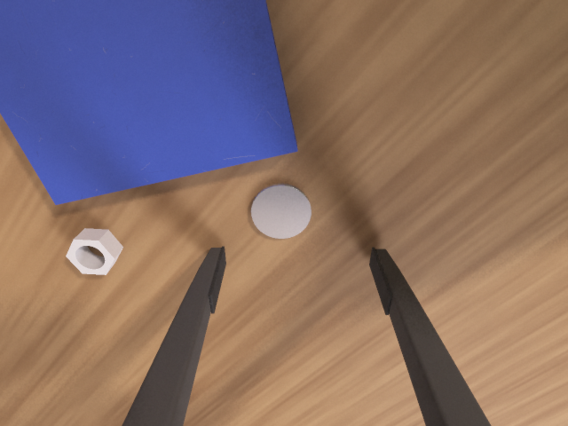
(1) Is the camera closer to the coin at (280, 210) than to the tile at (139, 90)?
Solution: no
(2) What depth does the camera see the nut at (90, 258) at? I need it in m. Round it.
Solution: 0.14
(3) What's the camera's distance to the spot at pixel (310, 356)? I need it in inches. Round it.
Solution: 7
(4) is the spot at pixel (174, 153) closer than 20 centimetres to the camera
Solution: yes
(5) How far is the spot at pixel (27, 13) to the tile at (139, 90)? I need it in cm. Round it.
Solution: 3
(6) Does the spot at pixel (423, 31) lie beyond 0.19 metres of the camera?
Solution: no
